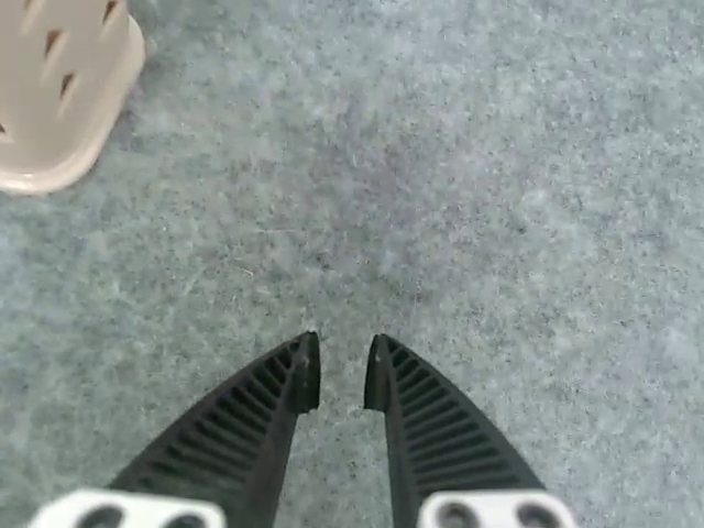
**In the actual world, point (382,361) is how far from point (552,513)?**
54 millimetres

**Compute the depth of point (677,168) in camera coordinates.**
235 millimetres

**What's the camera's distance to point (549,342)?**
187 millimetres

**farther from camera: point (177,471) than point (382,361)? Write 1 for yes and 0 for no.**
0

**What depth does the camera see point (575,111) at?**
224 millimetres

